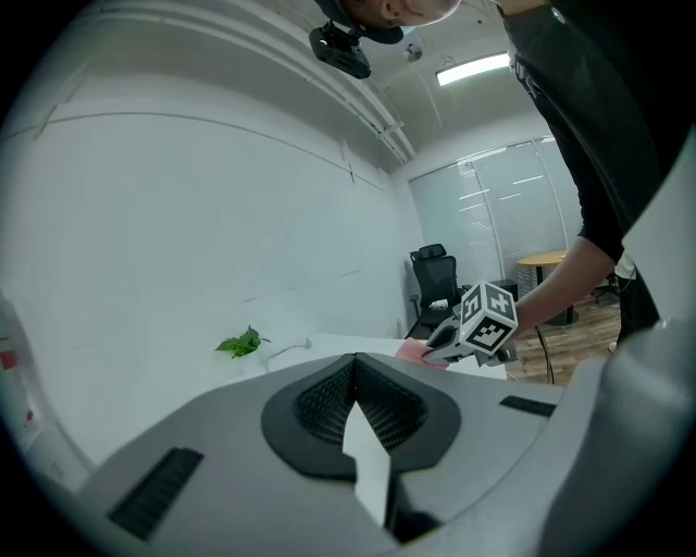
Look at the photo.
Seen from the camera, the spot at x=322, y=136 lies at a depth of 139.1 centimetres.
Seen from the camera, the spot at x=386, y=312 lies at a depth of 178.0 centimetres.
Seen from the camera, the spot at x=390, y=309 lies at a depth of 187.6 centimetres.
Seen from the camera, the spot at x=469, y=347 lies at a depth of 21.8 centimetres.
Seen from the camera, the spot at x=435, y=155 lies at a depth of 225.6 centimetres.
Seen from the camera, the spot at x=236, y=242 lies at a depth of 70.9 centimetres.
